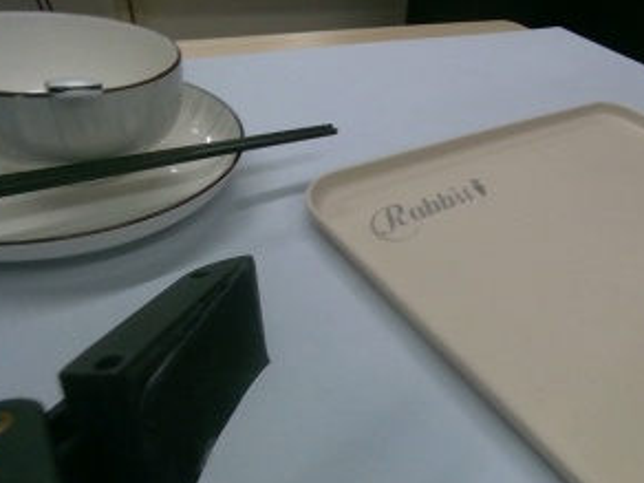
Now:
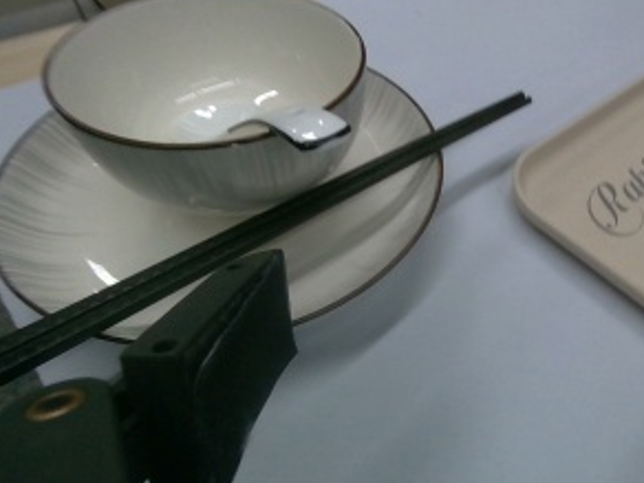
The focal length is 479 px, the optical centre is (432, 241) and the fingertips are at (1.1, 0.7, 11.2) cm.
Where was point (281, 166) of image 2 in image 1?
[68, 126]
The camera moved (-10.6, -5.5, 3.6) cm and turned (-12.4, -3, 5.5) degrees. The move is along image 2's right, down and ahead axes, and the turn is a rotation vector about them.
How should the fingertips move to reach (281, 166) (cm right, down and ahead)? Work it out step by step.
Same point in image 1: (68, 126)
Lens distortion: small
Corrected for the turn = (68, 126) rotated by (12.4, 3, -5.5) degrees = (68, 53)
Parallax in x = 68 − 281 = -213 px
Pixels from centre = 68 − 432 = -364 px
Depth = (focal length × move right − pixels from centre × move ahead) ÷ parallax = (479 × (-10.6) − (-364) × 3.6) ÷ (-213) = (-5077.4 − (-1310.4)) ÷ (-213) = -3767 ÷ (-213) = 17.7 cm
Right of the camera = (x − centre x) × depth ÷ focal length = (281 − 432) × 17.7 ÷ 479 = -5.6 cm
Down from the camera = (y − centre y) × depth ÷ focal length = (166 − 241) × 17.7 ÷ 479 = -2.8 cm
Offset = (right, down, depth) − fingertips = (-5.6, -2.8, 17.7) − (1.1, 0.7, 11.2) = (-6.7, -3.5, 6.5) cm
Would closing now pinch that exact spot? no
